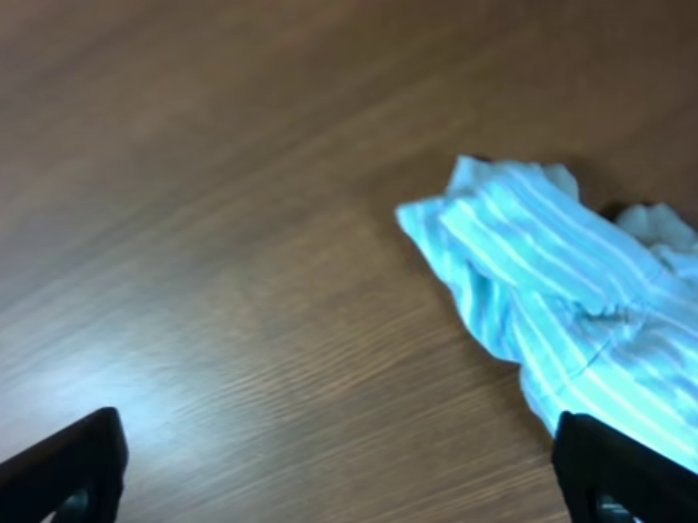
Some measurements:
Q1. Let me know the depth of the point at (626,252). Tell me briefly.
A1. The depth is 20.9 centimetres.

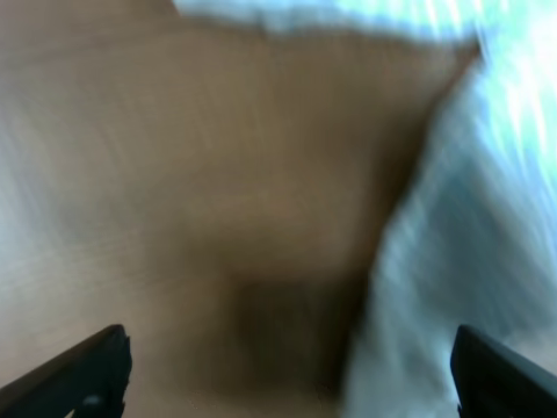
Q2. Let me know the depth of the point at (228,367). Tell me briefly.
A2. The depth is 15.2 centimetres.

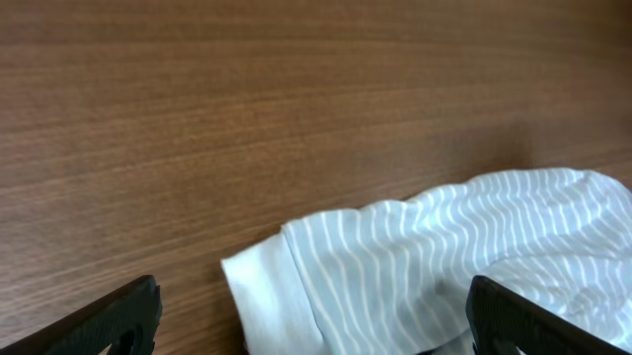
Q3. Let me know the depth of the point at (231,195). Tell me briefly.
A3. The depth is 16.5 centimetres.

